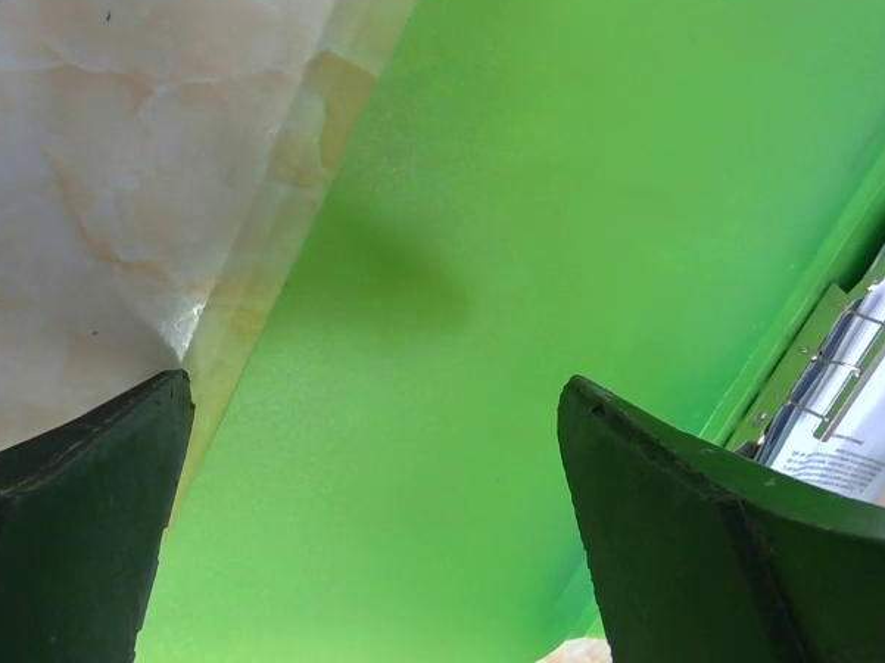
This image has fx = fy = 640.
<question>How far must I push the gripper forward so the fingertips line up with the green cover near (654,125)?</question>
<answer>8.5 cm forward.</answer>
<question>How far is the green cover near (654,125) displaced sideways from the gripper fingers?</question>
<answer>It's 8.7 cm to the right.</answer>
